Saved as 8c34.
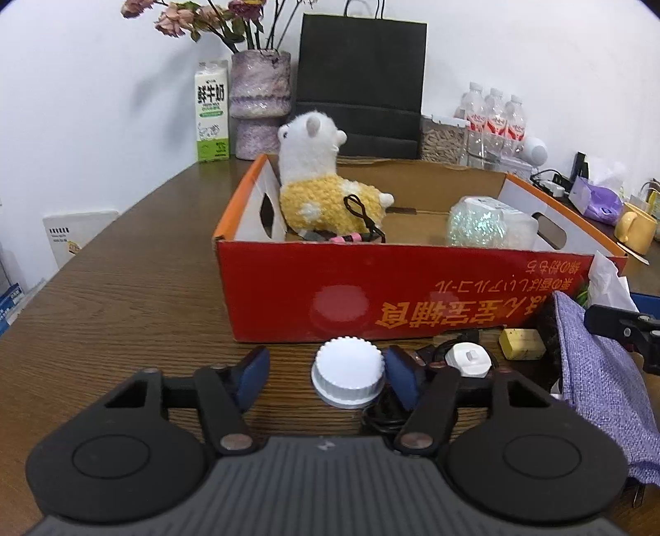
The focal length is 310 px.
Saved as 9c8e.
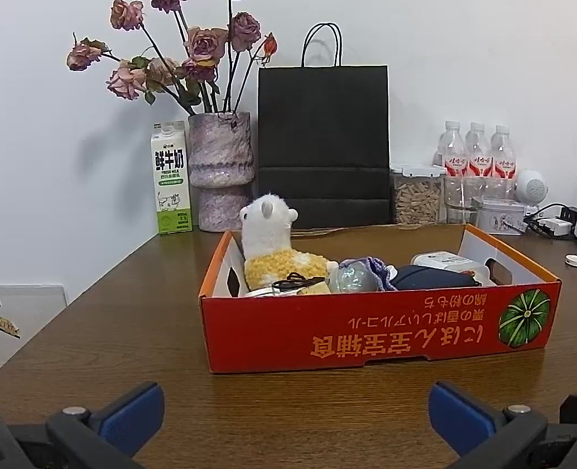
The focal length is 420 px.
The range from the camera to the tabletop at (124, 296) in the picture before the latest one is 8.6 inches.
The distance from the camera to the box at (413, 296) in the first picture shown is 6.7 inches.
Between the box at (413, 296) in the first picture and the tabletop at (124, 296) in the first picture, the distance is 8.8 inches.
